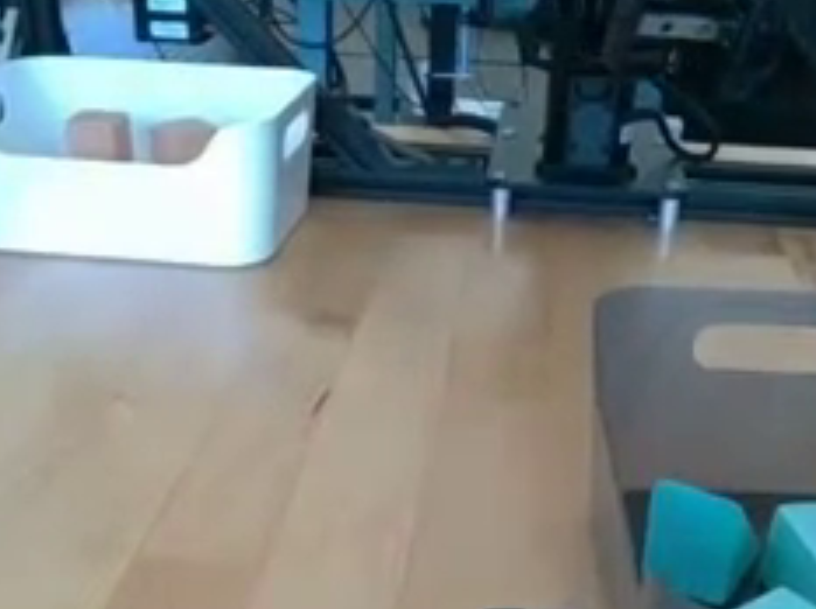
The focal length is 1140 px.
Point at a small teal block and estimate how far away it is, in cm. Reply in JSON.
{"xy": [702, 547], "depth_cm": 37.3}
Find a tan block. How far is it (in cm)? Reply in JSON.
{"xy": [96, 127], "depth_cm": 66.9}
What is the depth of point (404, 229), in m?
0.710
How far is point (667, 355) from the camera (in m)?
0.423
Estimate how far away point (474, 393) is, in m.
0.518
